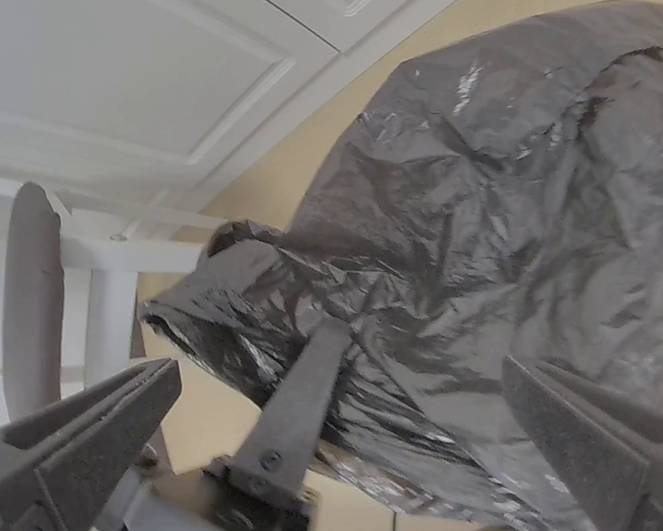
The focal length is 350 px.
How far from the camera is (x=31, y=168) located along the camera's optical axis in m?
0.469

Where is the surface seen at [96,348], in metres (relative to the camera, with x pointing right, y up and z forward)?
(-0.197, -0.078, 0.264)

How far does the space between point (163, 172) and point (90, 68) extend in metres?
0.286

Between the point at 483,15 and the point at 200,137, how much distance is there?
1.689 feet

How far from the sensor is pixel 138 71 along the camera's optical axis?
0.384 m

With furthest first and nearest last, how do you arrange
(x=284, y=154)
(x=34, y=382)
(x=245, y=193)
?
(x=245, y=193) > (x=284, y=154) > (x=34, y=382)

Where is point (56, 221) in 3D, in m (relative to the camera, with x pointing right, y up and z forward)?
(-0.209, 0.024, 0.219)

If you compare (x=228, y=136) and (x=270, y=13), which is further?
(x=228, y=136)

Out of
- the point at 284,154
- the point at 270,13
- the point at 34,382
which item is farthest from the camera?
the point at 284,154

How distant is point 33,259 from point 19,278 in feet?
0.106

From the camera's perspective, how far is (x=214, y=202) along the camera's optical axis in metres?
0.807

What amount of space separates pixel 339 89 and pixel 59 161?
0.519 m

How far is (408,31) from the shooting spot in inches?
18.46

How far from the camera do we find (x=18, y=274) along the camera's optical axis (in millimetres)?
221

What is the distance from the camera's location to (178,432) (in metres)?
0.897

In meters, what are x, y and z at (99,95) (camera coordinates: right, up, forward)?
(-0.334, 0.226, 0.393)

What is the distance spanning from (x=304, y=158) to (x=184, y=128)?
227 millimetres

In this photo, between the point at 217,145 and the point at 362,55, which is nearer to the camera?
the point at 362,55

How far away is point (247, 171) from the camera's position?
72.8cm

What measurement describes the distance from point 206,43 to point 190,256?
0.942 ft

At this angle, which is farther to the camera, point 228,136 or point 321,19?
point 228,136

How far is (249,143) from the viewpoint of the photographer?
637 millimetres

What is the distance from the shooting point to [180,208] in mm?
784
